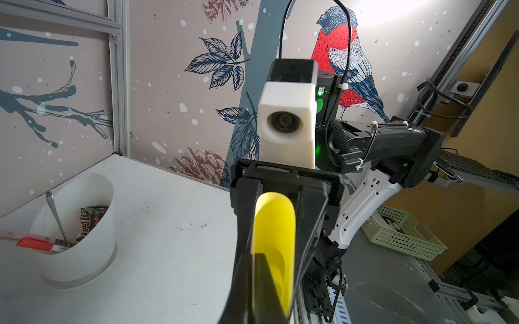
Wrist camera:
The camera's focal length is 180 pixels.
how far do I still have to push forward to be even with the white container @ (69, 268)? 14.1 cm.
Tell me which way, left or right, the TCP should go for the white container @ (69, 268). Left.
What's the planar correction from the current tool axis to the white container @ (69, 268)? Left by 32.8 cm and down by 21.8 cm.
